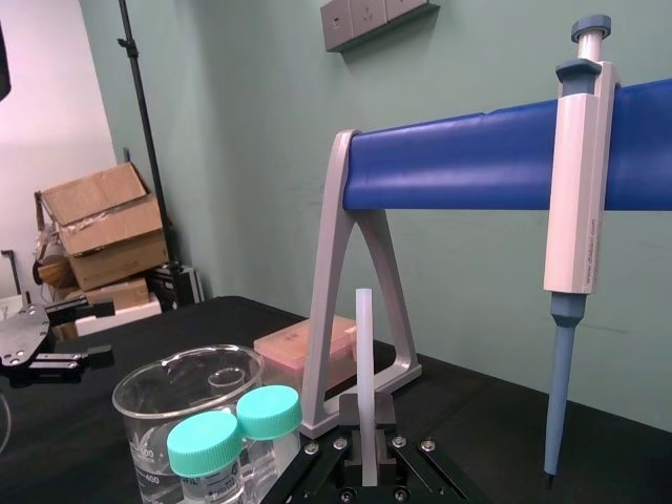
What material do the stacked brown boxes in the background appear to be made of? The stacked brown boxes appear to be made of cardboard.
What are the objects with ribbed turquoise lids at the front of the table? They are small clear containers with screw caps.
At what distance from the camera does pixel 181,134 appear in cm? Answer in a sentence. Pixel 181,134 sits about 160.7 cm away.
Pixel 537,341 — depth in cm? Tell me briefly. Maybe 68.3 cm.
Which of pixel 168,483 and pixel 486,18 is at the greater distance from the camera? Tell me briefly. Pixel 486,18, by depth.
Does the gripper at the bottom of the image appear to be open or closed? The gripper appears to be closed.
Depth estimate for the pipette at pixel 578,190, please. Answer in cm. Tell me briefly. About 20.7 cm from the camera.
